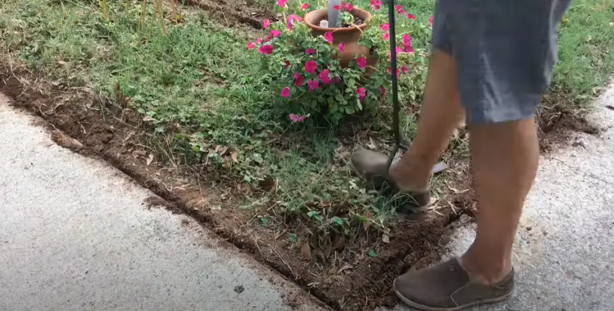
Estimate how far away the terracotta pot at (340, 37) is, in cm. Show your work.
Edges: (303, 18), (371, 18)
Actual span ≈ 27.0 cm
Span in pixels = 371 - 303 = 68 px
Focal length ≈ 520 px
Depth = focal length * actual span / span in pixels = 520 * 27.0 / 68 = 206.5 cm
